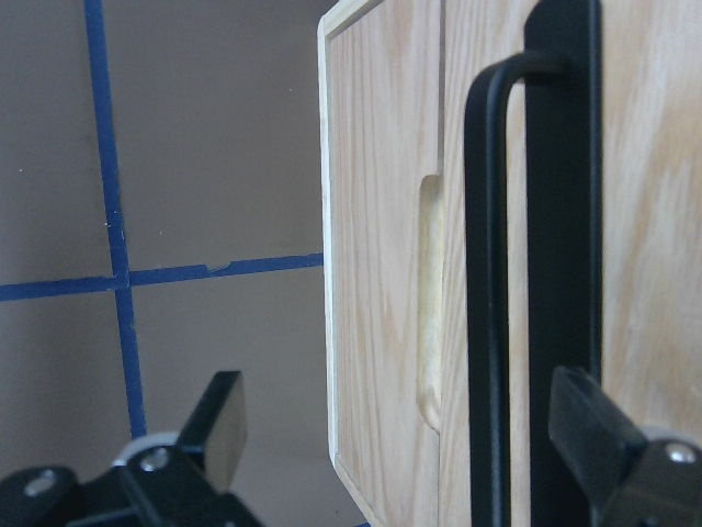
Tell me how to nudge the arm so it's aiming right at the handle near (559, 63). Measure in inches. -> right: 1.8 in, up: 3.8 in
Depth reading at the handle near (559, 63) in inches? -> 5.9 in
